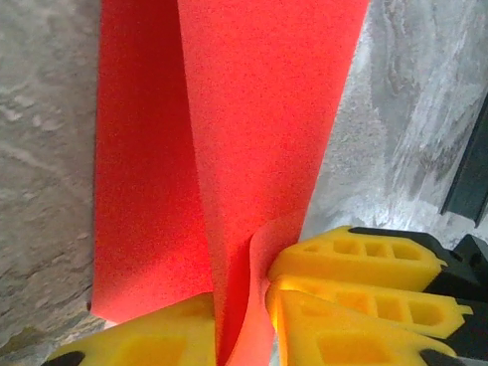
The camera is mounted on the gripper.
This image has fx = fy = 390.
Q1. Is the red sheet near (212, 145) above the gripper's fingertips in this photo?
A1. Yes.

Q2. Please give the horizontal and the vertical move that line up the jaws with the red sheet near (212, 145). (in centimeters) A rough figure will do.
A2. 1 cm to the left and 3 cm up should do it.

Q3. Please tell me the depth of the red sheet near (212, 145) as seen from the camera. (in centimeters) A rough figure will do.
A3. About 10 cm.

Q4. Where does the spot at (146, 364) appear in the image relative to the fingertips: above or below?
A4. In the image, the spot at (146, 364) is below the fingertips.

